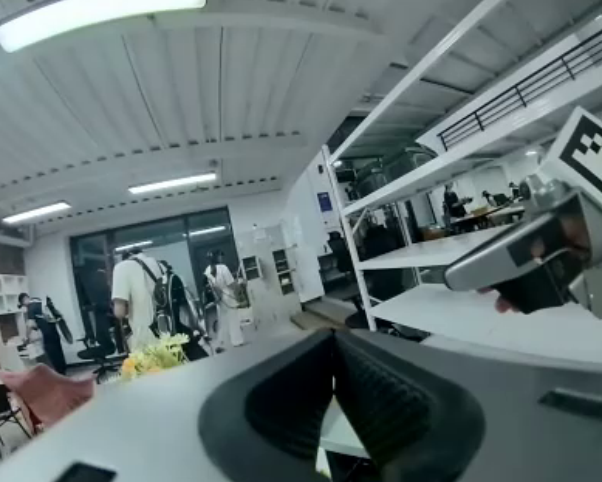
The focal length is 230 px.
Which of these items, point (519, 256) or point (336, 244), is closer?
point (519, 256)

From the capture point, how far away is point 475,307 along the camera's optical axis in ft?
3.67

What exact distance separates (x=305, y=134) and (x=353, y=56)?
1.52m

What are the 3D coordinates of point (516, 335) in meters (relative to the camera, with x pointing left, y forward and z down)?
(-0.890, 0.729, 0.430)

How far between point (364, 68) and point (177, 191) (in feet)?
12.98

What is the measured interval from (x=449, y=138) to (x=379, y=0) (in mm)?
6917

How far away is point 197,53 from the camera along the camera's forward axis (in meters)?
1.47

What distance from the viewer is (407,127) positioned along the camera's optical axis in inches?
56.19

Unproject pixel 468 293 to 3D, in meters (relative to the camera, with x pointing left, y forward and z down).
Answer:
(-1.102, 1.331, 0.378)

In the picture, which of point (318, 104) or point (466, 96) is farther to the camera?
point (318, 104)

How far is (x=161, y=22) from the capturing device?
94.3 cm

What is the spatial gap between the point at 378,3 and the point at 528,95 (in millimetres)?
6096

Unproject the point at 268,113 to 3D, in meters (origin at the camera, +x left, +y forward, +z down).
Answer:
(0.420, 2.591, -1.533)

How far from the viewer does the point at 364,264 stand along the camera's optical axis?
1.66m

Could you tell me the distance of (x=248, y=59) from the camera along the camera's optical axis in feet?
5.53

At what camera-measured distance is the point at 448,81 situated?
2.986ft

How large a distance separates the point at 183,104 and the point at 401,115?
2.08 metres

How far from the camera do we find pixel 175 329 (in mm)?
1393

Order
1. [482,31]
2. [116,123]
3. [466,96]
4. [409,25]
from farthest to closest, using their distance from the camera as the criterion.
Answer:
[116,123]
[409,25]
[466,96]
[482,31]

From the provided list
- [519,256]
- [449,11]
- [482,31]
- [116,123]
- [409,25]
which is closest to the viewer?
[519,256]

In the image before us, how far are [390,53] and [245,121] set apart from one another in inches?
72.09

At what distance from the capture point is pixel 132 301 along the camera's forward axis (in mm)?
1340

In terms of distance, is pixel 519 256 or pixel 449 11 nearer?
pixel 519 256
